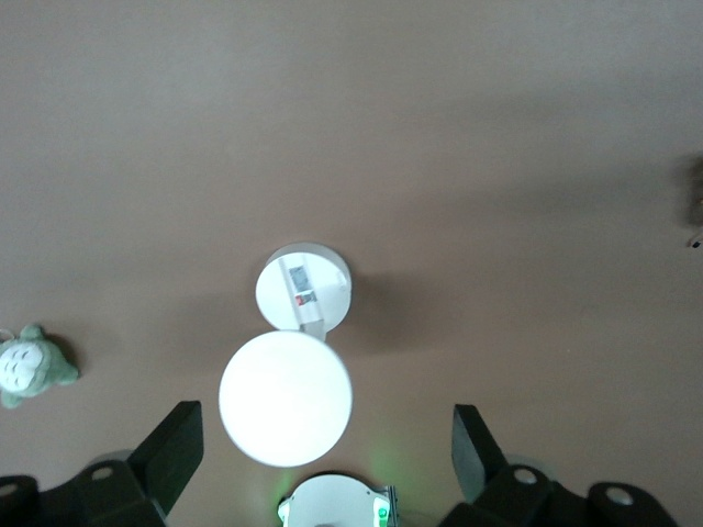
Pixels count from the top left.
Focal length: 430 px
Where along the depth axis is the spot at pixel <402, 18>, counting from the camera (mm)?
438 mm

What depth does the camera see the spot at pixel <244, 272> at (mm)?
556 mm

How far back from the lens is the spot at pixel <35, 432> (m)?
0.673 m

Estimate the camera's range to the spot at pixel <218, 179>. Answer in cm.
50.8 cm

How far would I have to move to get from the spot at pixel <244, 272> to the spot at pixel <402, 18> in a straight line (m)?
0.349 m

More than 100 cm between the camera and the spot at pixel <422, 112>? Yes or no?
No

